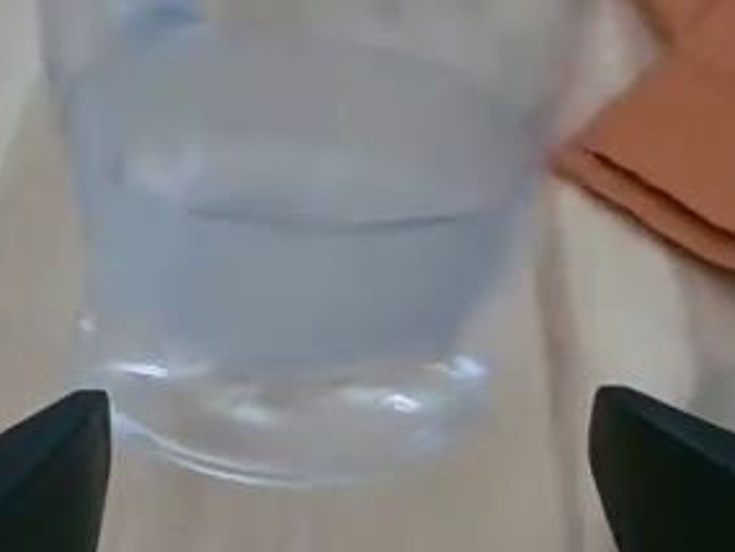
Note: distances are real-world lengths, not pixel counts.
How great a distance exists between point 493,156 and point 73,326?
0.544 feet

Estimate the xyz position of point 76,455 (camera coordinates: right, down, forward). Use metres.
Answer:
(-0.032, 0.020, 0.088)

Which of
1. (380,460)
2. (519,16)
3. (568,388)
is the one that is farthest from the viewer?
(519,16)

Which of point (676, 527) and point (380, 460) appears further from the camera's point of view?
point (380, 460)

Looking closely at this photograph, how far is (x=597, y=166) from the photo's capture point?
31.8cm

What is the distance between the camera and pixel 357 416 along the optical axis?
0.245 m

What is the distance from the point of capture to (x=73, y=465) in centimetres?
8.7

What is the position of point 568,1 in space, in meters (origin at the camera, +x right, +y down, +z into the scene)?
(0.089, -0.123, 0.387)

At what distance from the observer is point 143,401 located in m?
0.236

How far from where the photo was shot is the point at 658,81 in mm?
349

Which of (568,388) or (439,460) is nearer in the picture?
(439,460)

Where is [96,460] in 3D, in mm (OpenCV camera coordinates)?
(-32, 22, 96)

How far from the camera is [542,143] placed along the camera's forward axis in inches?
12.92

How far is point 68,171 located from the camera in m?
0.283

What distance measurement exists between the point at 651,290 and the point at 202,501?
0.166 metres

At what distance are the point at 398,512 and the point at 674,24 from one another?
0.256m

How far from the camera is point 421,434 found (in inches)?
9.67

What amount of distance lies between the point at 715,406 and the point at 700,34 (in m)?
0.181

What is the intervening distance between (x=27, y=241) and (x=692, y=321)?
22.0 centimetres

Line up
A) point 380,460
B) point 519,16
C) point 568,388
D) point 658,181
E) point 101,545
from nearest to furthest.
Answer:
point 101,545 < point 380,460 < point 568,388 < point 658,181 < point 519,16

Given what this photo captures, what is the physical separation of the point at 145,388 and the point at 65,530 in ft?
0.511

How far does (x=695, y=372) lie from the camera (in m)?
0.274

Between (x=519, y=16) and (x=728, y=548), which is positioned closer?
(x=728, y=548)
